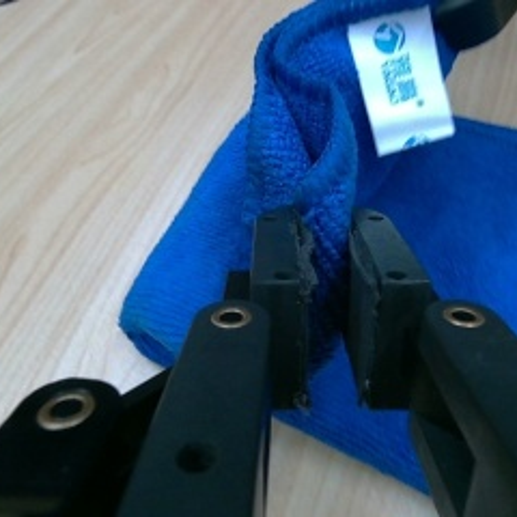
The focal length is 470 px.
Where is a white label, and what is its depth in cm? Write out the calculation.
Location: (397, 76)
Endpoints: (360, 91), (441, 71)
Size in the image = sqrt((441 - 360)^2 + (91 - 71)^2) = 83 px
True size: about 2.2 cm
Depth = focal length * true size / size in the image = 470 * 2.2 / 83 = 12.5 cm
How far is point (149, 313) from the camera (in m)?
0.165
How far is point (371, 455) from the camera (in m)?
0.140
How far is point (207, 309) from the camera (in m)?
0.077
